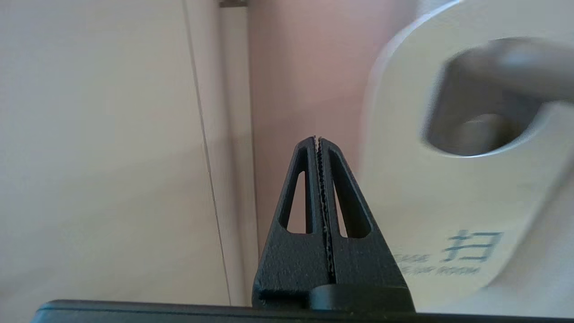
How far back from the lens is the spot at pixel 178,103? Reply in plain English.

The z-distance from the camera to the spot at pixel 178,103 is 41.7 cm.

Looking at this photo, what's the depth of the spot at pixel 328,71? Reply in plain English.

Relative to the camera, the spot at pixel 328,71 sits at a depth of 34.2 cm.

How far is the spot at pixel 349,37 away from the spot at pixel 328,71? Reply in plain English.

The straight-line distance between the spot at pixel 349,37 and the spot at pixel 328,71 is 5.1 cm.

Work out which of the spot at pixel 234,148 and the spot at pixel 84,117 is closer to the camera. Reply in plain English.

Out of the spot at pixel 234,148 and the spot at pixel 84,117, closest to the camera is the spot at pixel 84,117.

